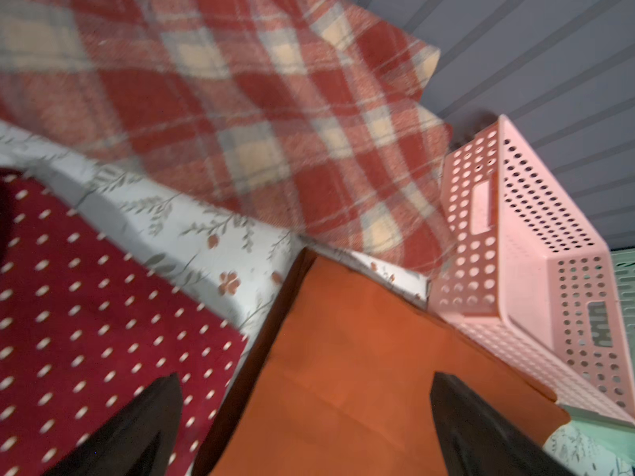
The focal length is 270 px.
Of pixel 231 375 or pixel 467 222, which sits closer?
pixel 231 375

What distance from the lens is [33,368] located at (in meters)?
0.117

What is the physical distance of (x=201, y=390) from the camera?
0.155 meters

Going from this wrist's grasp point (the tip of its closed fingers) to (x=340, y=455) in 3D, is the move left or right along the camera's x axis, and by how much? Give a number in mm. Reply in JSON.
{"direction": "right", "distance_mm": 22}

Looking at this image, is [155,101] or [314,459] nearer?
[155,101]

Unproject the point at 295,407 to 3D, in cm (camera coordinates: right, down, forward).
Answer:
(-1.6, 11.0, 18.5)

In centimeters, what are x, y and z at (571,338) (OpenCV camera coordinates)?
(39.8, 14.8, 44.4)

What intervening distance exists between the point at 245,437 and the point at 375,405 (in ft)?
0.372

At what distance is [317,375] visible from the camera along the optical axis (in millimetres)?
199

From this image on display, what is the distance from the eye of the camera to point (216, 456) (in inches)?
6.34

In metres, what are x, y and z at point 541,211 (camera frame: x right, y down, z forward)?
(0.350, -0.039, 0.440)

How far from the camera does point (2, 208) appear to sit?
119 millimetres

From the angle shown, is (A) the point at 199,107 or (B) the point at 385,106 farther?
(B) the point at 385,106

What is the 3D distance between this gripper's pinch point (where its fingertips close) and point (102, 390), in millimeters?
115

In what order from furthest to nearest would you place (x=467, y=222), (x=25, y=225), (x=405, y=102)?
(x=405, y=102) → (x=467, y=222) → (x=25, y=225)

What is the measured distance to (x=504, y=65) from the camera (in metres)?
0.316

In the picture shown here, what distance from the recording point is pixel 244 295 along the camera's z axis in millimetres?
199

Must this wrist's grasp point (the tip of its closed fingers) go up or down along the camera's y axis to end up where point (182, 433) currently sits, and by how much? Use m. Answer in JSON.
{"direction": "down", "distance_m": 0.054}

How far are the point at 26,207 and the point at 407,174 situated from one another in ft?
1.070

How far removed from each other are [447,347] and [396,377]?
6.8 centimetres

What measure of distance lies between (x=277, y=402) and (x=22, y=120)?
0.691 feet

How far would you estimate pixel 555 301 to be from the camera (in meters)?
0.482

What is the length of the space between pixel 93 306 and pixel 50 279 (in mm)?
23

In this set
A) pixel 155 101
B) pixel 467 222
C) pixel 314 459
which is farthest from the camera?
pixel 467 222

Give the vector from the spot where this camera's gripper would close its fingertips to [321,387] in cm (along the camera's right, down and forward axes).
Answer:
(0.8, 5.4, 10.5)

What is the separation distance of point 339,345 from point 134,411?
6.31 inches

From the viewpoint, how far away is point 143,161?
0.518ft
